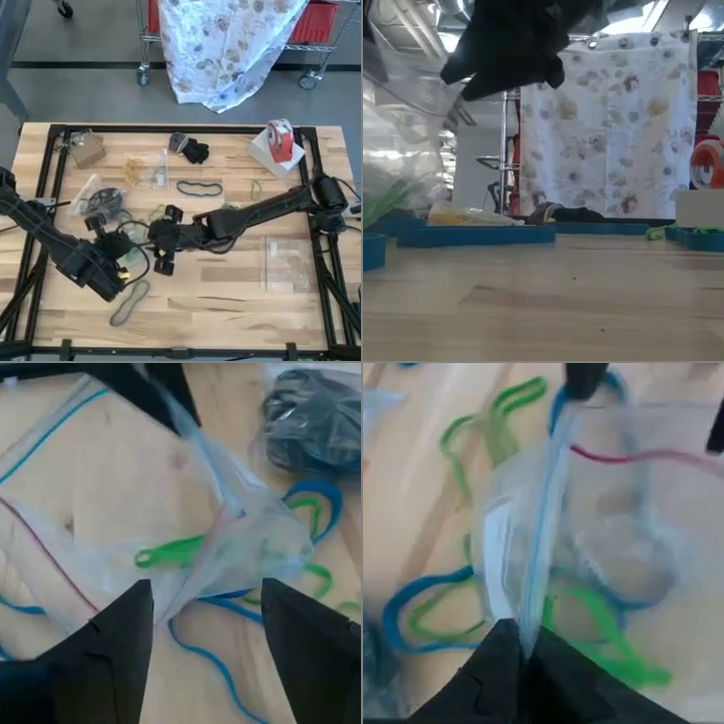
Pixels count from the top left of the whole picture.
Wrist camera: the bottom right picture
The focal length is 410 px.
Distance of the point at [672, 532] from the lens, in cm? Somewhere near 24.9 centimetres.
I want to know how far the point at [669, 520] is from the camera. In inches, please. It's roughly 9.9 inches from the lens.
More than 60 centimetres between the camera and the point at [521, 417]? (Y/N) N
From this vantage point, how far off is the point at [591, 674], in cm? Close to 7.2 centimetres.
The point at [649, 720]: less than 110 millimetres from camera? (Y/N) Y
